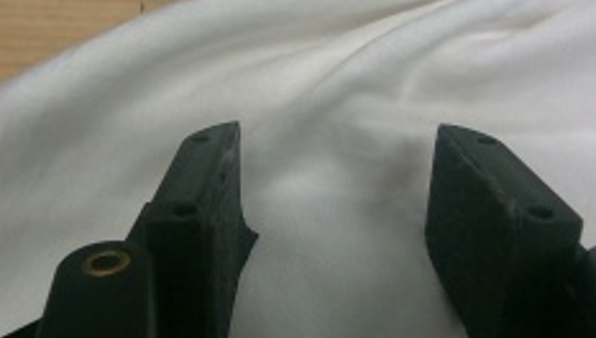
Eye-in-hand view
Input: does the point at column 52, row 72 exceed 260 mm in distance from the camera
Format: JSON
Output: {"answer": false}
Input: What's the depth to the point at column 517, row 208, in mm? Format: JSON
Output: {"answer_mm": 74}
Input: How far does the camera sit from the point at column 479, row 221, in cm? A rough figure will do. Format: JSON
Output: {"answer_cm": 8}
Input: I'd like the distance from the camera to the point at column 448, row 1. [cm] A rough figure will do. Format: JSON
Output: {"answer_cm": 14}
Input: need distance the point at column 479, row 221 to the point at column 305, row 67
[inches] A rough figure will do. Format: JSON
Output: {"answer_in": 2}
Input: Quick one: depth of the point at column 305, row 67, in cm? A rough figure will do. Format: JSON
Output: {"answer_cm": 13}
